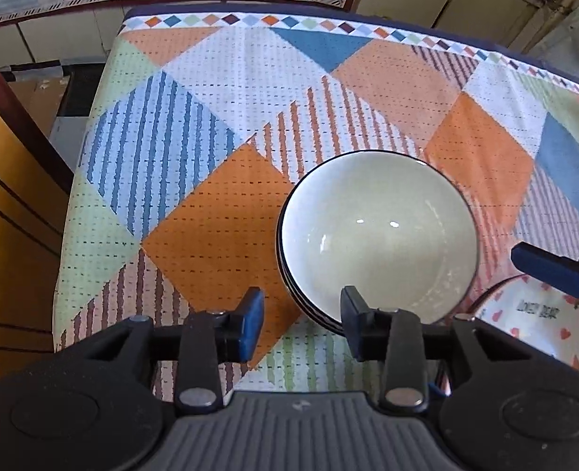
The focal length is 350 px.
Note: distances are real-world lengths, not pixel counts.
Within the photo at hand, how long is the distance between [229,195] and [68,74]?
4.522ft

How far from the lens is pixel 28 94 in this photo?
1.079 metres

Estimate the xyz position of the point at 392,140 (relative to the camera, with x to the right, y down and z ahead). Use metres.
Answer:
(0.096, -0.088, 0.314)

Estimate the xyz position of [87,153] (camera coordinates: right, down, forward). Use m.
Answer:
(-0.176, -0.068, 0.265)

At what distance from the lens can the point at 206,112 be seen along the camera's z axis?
294 millimetres

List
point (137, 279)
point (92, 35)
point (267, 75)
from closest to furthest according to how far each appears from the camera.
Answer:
point (137, 279), point (267, 75), point (92, 35)

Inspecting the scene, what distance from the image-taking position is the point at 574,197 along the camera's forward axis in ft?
1.106

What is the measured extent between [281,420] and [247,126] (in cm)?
27.2

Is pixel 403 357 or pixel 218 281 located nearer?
pixel 403 357

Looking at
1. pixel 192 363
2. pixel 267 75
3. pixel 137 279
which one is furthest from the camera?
pixel 267 75

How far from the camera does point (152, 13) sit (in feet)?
1.081

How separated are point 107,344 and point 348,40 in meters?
0.384

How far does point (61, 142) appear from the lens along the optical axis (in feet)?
3.466

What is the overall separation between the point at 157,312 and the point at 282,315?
90mm

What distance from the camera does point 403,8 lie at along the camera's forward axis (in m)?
1.016

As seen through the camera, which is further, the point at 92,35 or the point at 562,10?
the point at 92,35

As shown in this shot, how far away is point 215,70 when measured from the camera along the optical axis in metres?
0.309

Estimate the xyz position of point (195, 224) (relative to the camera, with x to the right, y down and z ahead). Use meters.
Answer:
(-0.071, -0.008, 0.261)

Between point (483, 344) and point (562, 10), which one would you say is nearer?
point (483, 344)

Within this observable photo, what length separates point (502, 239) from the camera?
0.299 m

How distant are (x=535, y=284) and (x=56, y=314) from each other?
0.380 meters

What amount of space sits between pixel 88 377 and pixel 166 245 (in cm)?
19.6

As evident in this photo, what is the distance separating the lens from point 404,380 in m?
0.067
